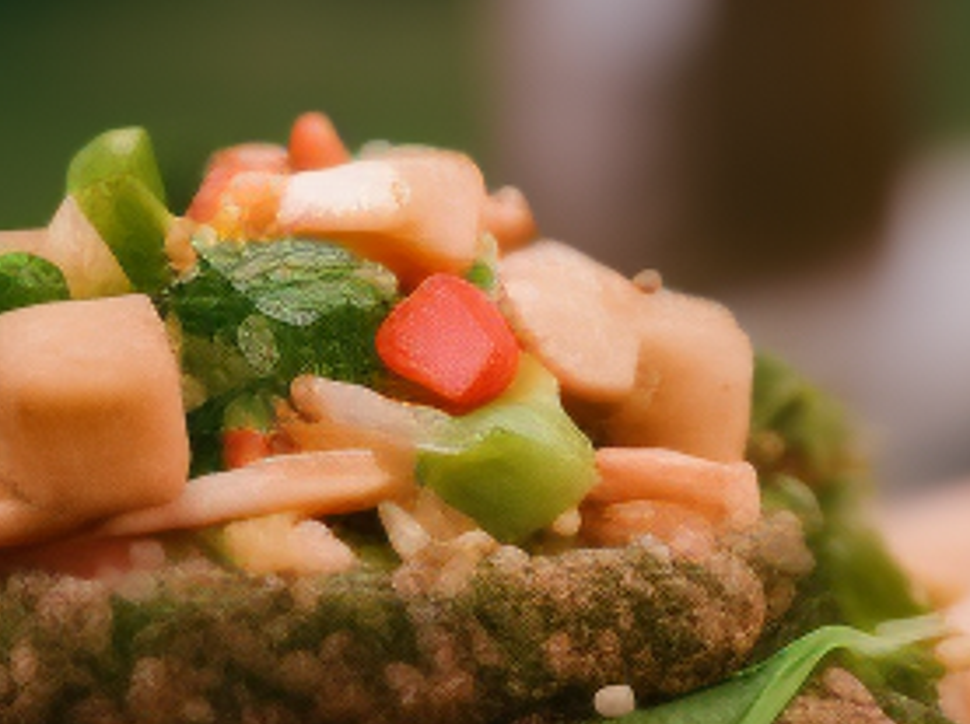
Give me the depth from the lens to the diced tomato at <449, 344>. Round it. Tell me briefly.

The camera is 0.44 metres from the diced tomato at <449, 344>.

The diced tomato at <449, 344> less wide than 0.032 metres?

yes

